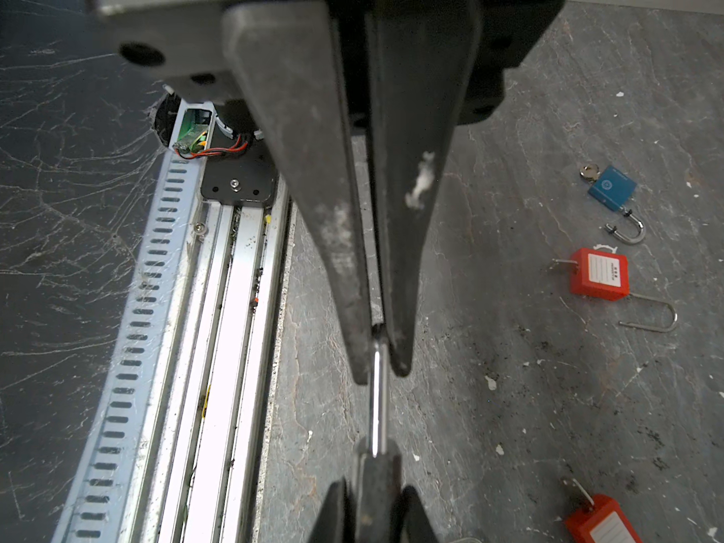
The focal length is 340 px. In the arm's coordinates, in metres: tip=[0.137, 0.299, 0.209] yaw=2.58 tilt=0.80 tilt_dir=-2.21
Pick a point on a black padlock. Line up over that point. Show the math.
Black padlock: at (375, 509)
Where the gripper would land: (350, 454)
Error right in the picture ≈ 0.000 m
Error up in the picture ≈ 0.001 m
Picture right, in the arm's axes = (cos(yaw), sin(yaw)) = (cos(2.58), sin(2.58)) = (-0.846, 0.533)
Picture up, in the arm's axes = (-sin(yaw), cos(yaw)) = (-0.533, -0.846)
Move = error right × picture right + error up × picture up = 0.000 × (-0.846, 0.533) + 0.001 × (-0.533, -0.846) = (-0.001, -0.001) m
Goal = tip + move = (0.137, 0.299) + (-0.001, -0.001) = (0.136, 0.298) m
Distance to move = √((-0.001)² + (-0.001)²) = 0.001 m
Lined up before the move (within 0.02 m)? 0.001 < 0.02, so yes
